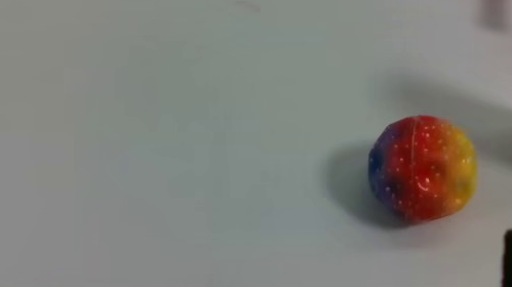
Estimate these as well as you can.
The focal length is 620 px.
To grasp the ball, what opening width is needed? No need to be exact.
It measures about 6 centimetres.
Estimate the distance from the camera to the ball. No need to be exact.
Maybe 37 centimetres.
